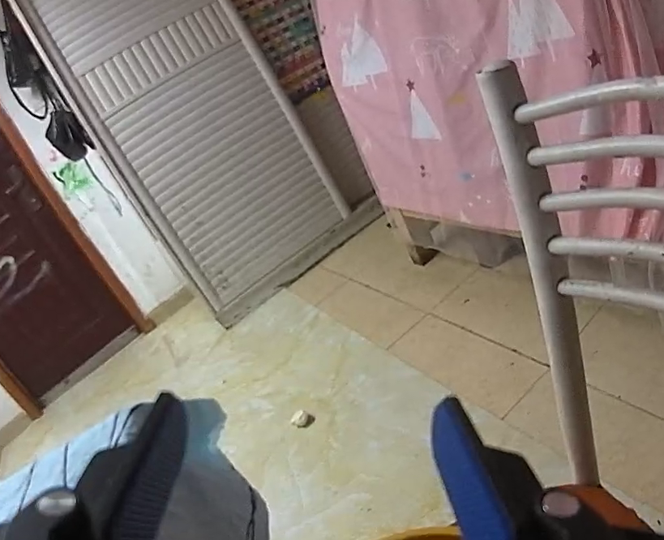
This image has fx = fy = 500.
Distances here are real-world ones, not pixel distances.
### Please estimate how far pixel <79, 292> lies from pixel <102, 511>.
2.66 m

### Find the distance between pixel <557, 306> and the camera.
0.38 m

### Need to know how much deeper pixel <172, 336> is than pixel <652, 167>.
1.53 m

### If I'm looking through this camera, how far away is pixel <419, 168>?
1.45 m

